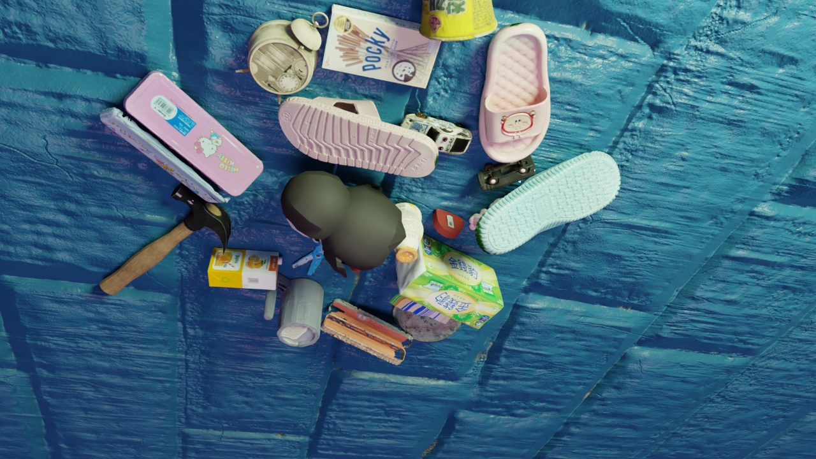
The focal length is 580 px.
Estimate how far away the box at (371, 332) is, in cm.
117.9
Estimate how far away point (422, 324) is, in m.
1.183
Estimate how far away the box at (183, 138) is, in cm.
86.9
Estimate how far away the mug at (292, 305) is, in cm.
110.3
